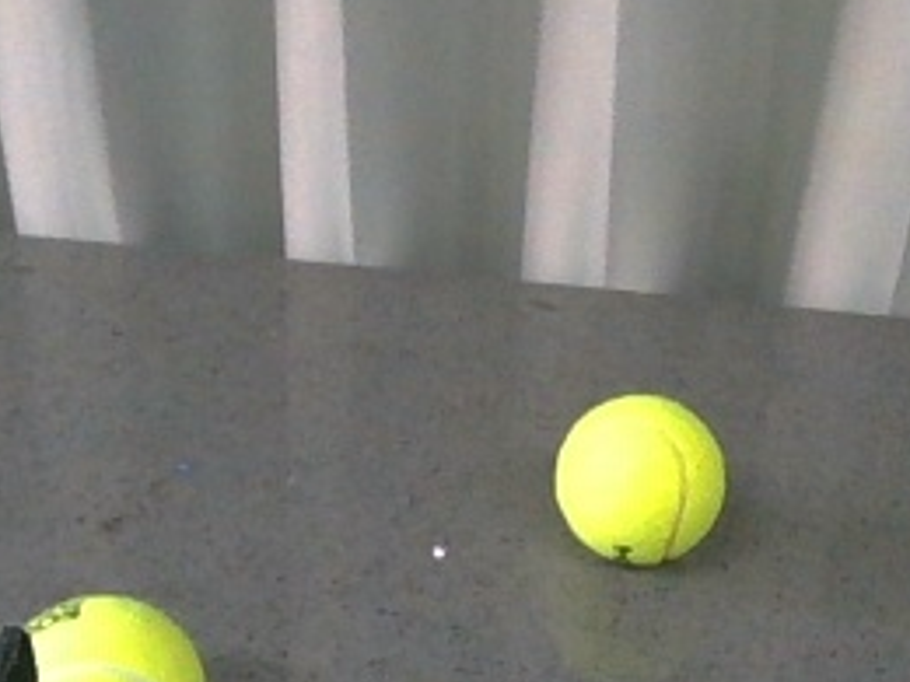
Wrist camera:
How wide does the ball seen at 638,456 measure?
A. 34 mm
B. 63 mm
B
please estimate depth for the ball seen at 638,456
A. 796 mm
B. 350 mm
C. 528 mm
D. 232 mm
C
